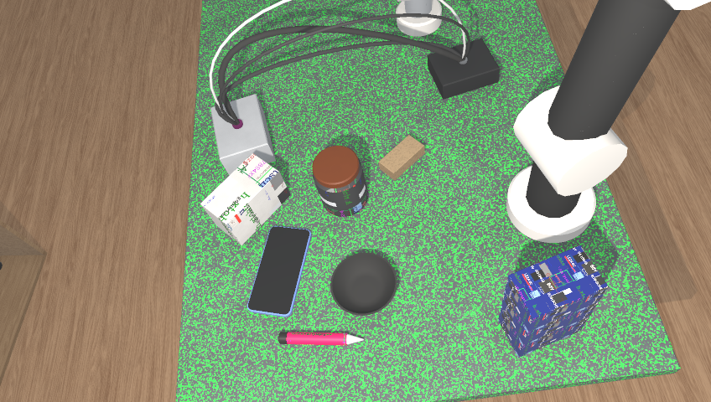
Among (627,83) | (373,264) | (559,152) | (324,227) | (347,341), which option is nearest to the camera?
(627,83)

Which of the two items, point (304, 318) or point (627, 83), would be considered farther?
point (304, 318)

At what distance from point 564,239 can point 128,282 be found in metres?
1.670

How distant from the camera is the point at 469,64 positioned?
1.054 meters

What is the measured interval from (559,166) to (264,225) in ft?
1.657

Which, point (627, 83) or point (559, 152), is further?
point (559, 152)

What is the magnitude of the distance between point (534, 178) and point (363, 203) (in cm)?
28.5

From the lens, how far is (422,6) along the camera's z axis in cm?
112.0

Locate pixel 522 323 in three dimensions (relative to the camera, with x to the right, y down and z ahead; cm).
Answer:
(21.3, 15.6, 71.8)

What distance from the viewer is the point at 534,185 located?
0.840 metres

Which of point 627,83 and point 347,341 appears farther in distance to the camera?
point 347,341

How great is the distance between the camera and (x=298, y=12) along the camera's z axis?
1256 millimetres

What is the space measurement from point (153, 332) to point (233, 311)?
118.2cm

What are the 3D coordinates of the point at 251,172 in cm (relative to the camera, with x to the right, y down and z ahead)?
(-17.5, -4.9, 95.3)

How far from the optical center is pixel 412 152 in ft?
3.253

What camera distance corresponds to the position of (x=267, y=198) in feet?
3.143

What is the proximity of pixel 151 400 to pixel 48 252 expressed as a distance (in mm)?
778

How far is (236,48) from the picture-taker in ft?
3.018

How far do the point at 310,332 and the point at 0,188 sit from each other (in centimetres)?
210.6

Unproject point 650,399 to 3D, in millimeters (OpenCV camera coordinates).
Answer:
(846, 571, 1619)

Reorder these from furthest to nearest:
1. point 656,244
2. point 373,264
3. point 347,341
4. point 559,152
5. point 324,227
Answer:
point 656,244
point 324,227
point 373,264
point 347,341
point 559,152

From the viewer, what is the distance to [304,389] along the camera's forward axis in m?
0.834

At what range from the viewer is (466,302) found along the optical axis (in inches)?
34.08
